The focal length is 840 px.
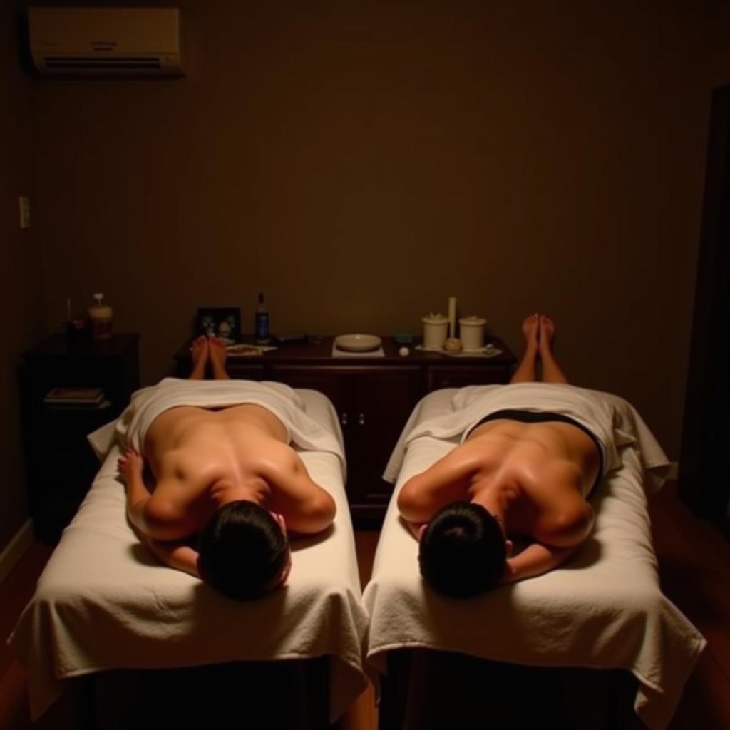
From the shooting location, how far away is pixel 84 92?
3398mm

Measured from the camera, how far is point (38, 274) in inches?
137

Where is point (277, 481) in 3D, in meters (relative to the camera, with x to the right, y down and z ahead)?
(-0.20, 0.27, 1.95)

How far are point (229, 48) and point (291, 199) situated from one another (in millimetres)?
646

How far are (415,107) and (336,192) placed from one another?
478mm

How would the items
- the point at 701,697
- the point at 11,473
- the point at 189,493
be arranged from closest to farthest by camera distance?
the point at 189,493 < the point at 701,697 < the point at 11,473

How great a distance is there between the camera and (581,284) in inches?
143

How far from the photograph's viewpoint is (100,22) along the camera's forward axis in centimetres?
320

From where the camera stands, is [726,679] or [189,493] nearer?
[189,493]

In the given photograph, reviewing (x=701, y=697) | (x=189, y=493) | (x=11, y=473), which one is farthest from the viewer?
(x=11, y=473)

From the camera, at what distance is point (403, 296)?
363cm

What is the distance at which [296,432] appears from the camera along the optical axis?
2.47 m

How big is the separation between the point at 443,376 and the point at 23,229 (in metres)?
1.75

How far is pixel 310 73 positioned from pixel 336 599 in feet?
7.76

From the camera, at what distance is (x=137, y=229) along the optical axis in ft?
11.6

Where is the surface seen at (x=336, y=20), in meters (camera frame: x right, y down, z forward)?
(-0.12, -1.39, 3.38)

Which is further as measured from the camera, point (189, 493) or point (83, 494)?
point (83, 494)

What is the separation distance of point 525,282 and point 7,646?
241 centimetres

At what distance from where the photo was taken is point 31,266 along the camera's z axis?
134 inches

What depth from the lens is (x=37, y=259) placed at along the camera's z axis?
348 centimetres

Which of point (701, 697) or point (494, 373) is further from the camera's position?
point (494, 373)

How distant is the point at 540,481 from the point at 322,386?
4.82 feet

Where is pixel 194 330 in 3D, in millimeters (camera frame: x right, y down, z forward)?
(-736, -150, 3629)
